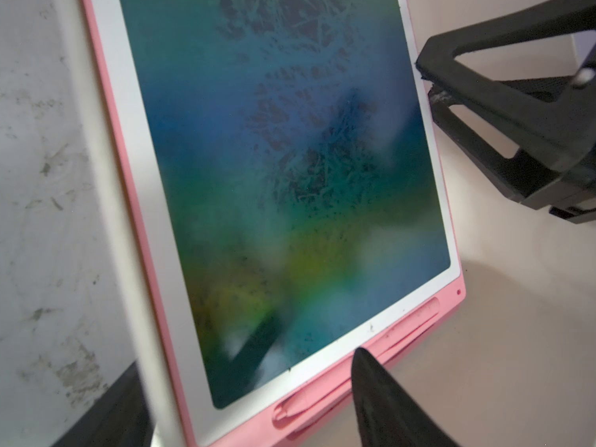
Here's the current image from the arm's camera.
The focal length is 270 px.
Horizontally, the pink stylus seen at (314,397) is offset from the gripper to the right.
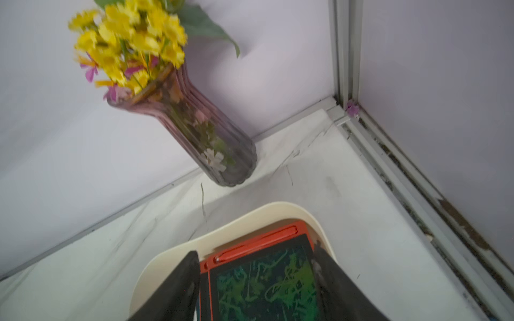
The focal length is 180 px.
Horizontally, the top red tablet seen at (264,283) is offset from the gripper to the right.
